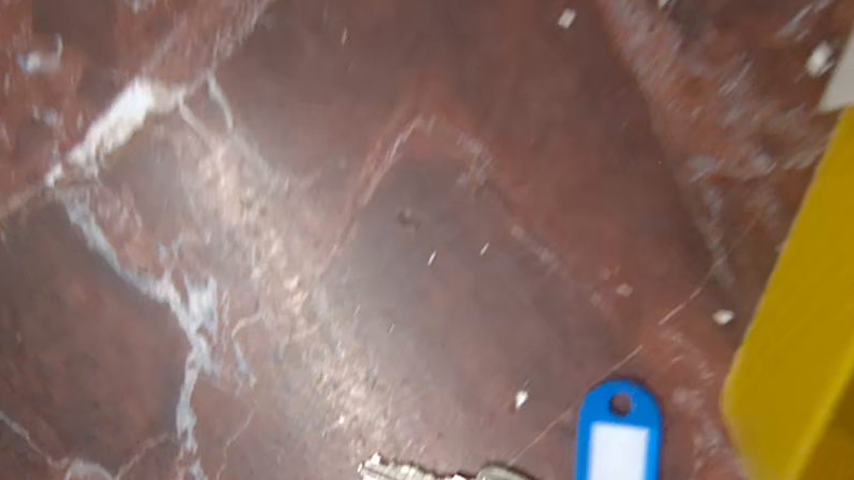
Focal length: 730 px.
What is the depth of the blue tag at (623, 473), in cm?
19.3
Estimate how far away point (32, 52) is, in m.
0.22
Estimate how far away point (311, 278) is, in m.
0.21
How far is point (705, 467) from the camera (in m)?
0.20
